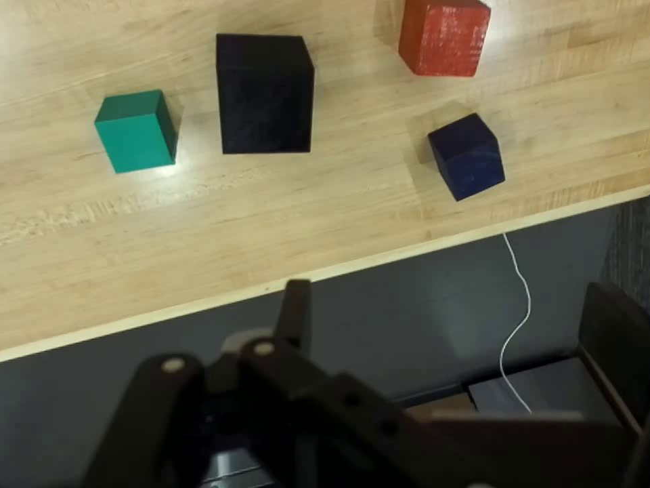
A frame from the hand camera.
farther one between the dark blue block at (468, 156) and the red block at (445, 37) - The dark blue block.
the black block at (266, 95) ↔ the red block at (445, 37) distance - 0.136 m.
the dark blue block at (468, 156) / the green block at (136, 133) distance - 0.271 m.
